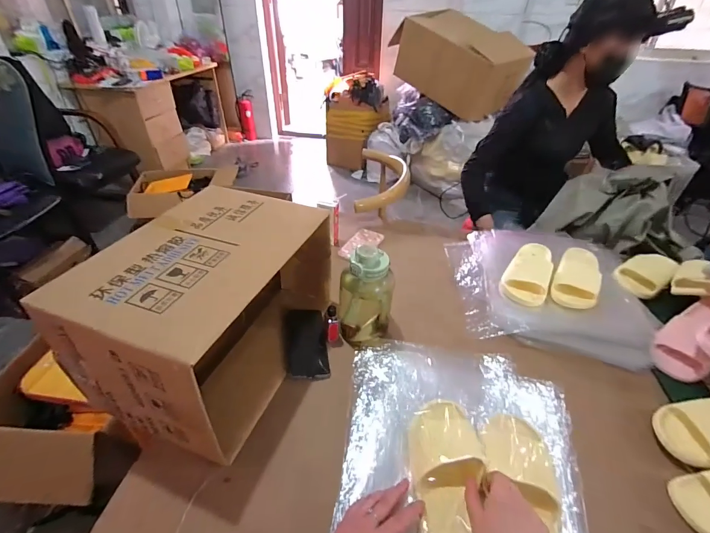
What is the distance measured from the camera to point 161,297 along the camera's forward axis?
0.480m

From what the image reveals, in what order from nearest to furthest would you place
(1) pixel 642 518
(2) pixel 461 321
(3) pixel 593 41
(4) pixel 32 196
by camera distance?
(1) pixel 642 518, (2) pixel 461 321, (3) pixel 593 41, (4) pixel 32 196

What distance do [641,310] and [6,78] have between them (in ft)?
8.125

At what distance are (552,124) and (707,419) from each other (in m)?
0.992

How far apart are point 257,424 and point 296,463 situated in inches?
4.11

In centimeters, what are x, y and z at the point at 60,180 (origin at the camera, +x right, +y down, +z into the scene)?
(-152.6, -44.5, 179.8)

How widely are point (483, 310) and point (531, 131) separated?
770mm

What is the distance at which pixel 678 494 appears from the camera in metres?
0.525

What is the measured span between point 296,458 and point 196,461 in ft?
0.513

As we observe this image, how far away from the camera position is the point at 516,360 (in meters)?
0.699

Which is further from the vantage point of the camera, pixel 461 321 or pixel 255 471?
pixel 461 321

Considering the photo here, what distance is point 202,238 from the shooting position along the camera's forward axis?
60.0cm

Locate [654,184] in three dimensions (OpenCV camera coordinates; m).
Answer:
(0.903, -0.246, 1.047)

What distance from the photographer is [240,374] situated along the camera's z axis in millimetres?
650

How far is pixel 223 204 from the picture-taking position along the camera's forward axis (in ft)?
2.304

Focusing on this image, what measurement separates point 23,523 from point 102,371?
1129 mm

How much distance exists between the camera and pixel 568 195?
1.132 m

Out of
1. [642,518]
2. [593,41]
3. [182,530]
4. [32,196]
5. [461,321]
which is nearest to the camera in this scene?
[182,530]

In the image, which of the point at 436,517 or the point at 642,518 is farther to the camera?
the point at 642,518

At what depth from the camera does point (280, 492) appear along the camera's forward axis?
51.2 cm

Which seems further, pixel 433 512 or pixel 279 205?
pixel 279 205

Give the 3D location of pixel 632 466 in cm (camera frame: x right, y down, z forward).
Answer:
(44.8, 32.3, 55.9)

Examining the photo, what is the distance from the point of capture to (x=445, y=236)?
1.185 meters
